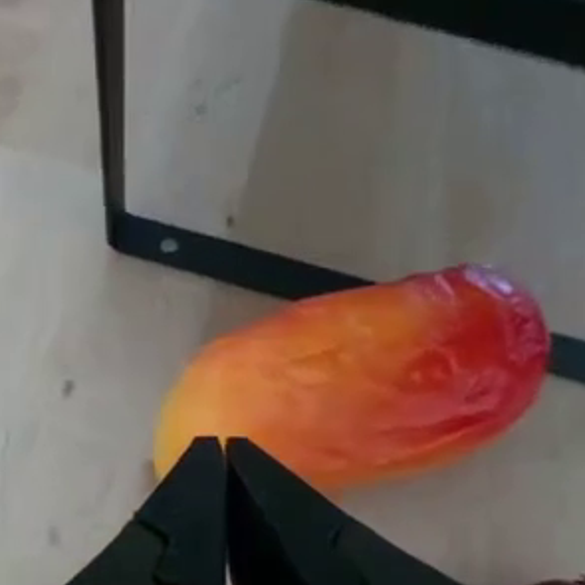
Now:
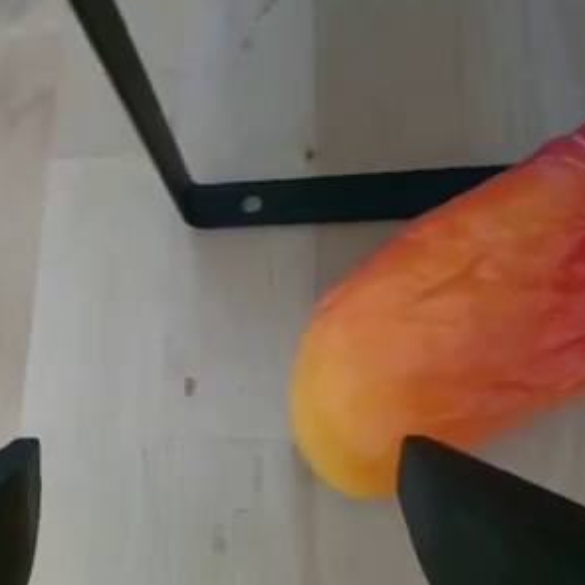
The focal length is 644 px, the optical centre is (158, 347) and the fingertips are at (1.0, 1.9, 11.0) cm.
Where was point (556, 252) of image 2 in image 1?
[401, 358]
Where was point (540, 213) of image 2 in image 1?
[398, 324]
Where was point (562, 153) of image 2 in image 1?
[424, 285]
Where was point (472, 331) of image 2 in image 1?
[323, 400]
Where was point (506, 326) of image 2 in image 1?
[350, 403]
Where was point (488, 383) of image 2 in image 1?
[322, 444]
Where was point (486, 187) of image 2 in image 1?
[361, 292]
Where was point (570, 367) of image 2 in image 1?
[384, 449]
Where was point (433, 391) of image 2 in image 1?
[278, 439]
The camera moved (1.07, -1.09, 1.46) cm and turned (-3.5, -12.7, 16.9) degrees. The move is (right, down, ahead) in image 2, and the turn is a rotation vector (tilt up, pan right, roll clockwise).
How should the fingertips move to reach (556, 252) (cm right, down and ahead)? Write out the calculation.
Match in image 1: (401, 358)
Lens distortion: small
Without the rotation = (401, 358) rotated by (3.5, 12.7, -16.9) degrees = (567, 215)
Parallax in y = 215 - 252 = -37 px
Pixels from centre = 215 - 347 = -132 px
Depth = (focal length * move down - pixels from centre * move ahead) / parallax = (644 * (-1.09) - (-132) * 1.46) / (-37) = (-701.96 - (-192.72)) / (-37) = -509.24 / (-37) = 13.8 cm
Right of the camera = (x - centre x) * depth / focal length = (556 - 158) * 13.8 / 644 = 8.5 cm
Down from the camera = (y - centre y) * depth / focal length = (252 - 347) * 13.8 / 644 = -2.0 cm
From the fingertips = (right, down, depth) - fingertips = (8.5, -2.0, 13.8) - (1.0, 1.9, 11.0) = (7.5, -3.9, 2.8) cm
Would closing now pinch that exact spot? no
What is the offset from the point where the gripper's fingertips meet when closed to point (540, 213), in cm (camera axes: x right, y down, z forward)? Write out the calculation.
Match in image 1: (398, 324)
Lens distortion: small
Without the rotation = (398, 324) rotated by (3.5, 12.7, -16.9) degrees = (553, 180)
Parallax in y = 180 - 213 = -33 px
Pixels from centre = 180 - 347 = -167 px
Depth = (focal length * move down - pixels from centre * move ahead) / parallax = (644 * (-1.09) - (-167) * 1.46) / (-33) = (-701.96 - (-243.82)) / (-33) = -458.14 / (-33) = 13.9 cm
Right of the camera = (x - centre x) * depth / focal length = (540 - 158) * 13.9 / 644 = 8.2 cm
Down from the camera = (y - centre y) * depth / focal length = (213 - 347) * 13.9 / 644 = -2.9 cm
From the fingertips = (right, down, depth) - fingertips = (8.2, -2.9, 13.9) - (1.0, 1.9, 11.0) = (7.2, -4.8, 2.9) cm
Would closing now pinch that exact spot? no
